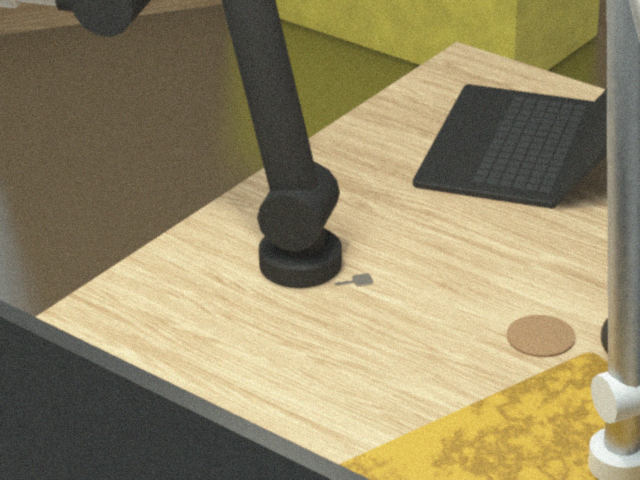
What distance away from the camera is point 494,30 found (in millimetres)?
4017

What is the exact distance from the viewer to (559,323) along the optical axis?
2277 mm

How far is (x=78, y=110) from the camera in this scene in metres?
4.05

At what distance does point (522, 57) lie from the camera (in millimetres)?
4048

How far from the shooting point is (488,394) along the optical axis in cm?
216.5

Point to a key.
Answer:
[358,280]

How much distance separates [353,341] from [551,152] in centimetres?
52.7

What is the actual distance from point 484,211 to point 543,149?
0.17 m

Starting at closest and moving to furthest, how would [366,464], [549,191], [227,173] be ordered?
[366,464]
[549,191]
[227,173]

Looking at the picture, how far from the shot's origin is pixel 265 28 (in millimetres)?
2197

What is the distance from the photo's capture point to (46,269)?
3516mm

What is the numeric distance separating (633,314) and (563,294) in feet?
1.37

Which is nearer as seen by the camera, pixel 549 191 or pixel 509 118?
pixel 549 191

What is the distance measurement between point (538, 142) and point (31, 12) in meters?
2.04

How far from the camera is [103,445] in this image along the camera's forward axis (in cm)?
177.5

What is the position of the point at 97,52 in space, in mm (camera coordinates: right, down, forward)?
(-528, -445, 4290)

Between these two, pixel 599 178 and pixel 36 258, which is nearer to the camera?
pixel 599 178

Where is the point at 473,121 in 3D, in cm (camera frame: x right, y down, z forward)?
(22.9, -17.7, 270.0)
